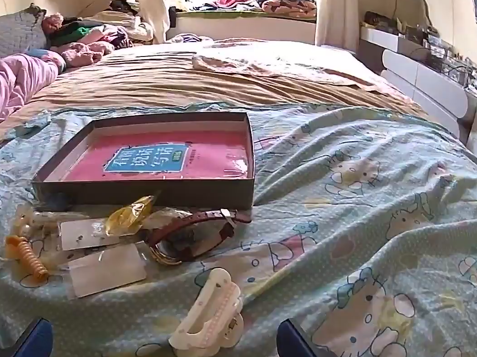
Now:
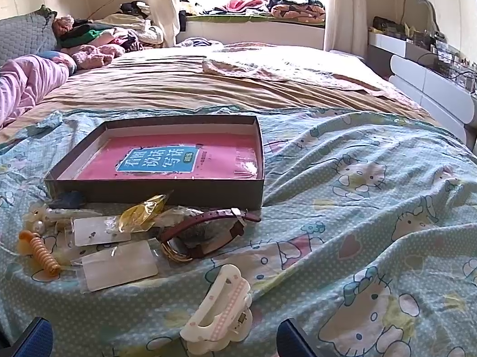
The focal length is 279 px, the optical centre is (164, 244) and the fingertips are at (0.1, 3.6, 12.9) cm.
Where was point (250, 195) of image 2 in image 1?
[240, 194]
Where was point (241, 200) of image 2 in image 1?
[231, 200]
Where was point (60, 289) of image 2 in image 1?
[48, 295]
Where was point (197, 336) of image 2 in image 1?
[186, 343]
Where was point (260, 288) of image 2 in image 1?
[251, 292]
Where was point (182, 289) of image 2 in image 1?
[171, 294]
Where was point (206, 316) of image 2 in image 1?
[195, 322]
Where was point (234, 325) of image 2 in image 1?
[224, 331]
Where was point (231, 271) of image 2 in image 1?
[221, 276]
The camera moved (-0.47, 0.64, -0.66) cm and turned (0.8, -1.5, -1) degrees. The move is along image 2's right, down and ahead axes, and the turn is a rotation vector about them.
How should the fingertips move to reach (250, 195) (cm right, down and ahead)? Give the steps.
In image 1: (240, 194)
Lens distortion: small
With the camera's turn undone = (240, 194) rotated by (-0.8, 1.5, 1) degrees = (249, 199)
Disparity in y = 199 − 195 = 4 px, too small to triangulate
Depth by eye ≈ 30.9 cm
Right of the camera ≈ 10.0 cm
Down from the camera ≈ -5.7 cm
Offset = (right, down, depth) − fingertips = (10.0, -5.7, 30.9) − (0.1, 3.6, 12.9) = (9.9, -9.3, 18.0) cm
Between the fingers? no
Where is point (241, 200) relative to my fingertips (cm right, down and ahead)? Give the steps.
In image 1: (231, 200)
Lens distortion: small
With the camera's turn undone = (231, 200) rotated by (-0.8, 1.5, 1) degrees = (239, 205)
Disparity in y = 205 − 200 = 5 px, too small to triangulate
Depth by eye ≈ 31.7 cm
Right of the camera ≈ 9.1 cm
Down from the camera ≈ -5.2 cm
Offset = (right, down, depth) − fingertips = (9.1, -5.2, 31.7) − (0.1, 3.6, 12.9) = (9.0, -8.8, 18.8) cm
Between the fingers? no
